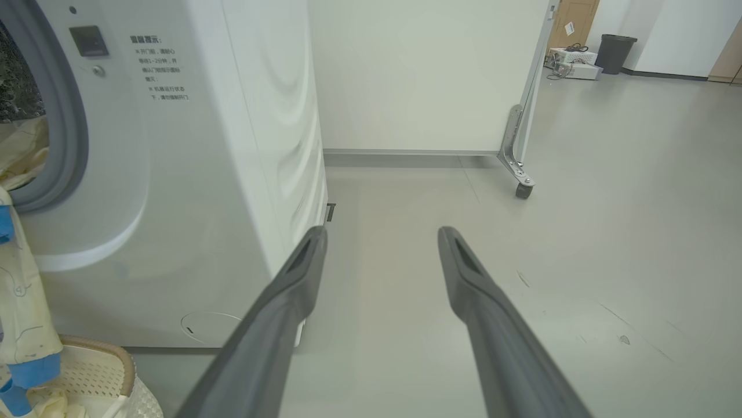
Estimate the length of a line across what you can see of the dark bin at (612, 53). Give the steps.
True span ~ 25.0 cm
Endpoints: (598, 50), (626, 57)
Span in the image = sqrt((626 - 598)**2 + (57 - 50)**2) = 29 px
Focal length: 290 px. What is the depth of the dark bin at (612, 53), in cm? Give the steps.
Distance = focal length * true span / span in the image = 290 * 25.0 / 29 = 250.0 cm
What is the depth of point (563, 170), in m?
0.865
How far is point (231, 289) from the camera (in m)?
0.307
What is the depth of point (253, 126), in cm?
24.6
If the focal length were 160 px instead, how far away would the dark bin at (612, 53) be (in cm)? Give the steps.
Distance = focal length * true span / span in the image = 160 * 25.0 / 29 = 137.9 cm
